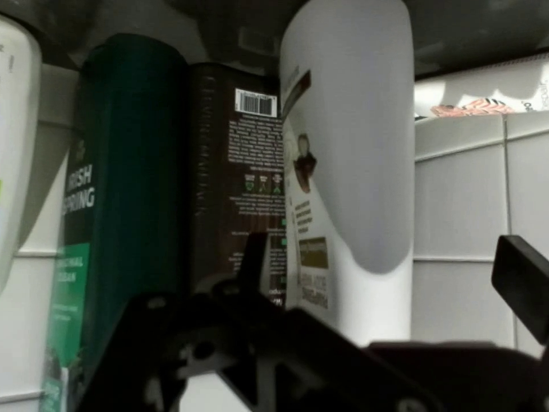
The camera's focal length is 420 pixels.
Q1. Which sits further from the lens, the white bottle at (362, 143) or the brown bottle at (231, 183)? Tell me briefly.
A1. Looks like the brown bottle.

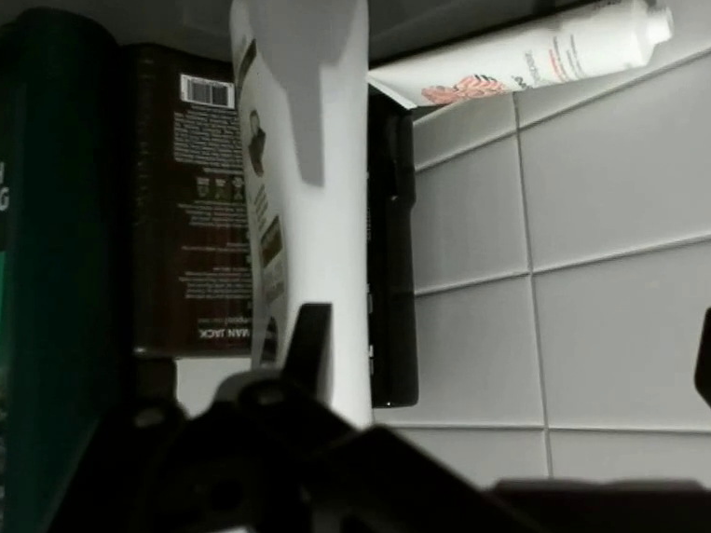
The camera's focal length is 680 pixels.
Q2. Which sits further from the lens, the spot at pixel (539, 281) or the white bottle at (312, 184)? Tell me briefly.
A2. Looks like the spot at pixel (539, 281).

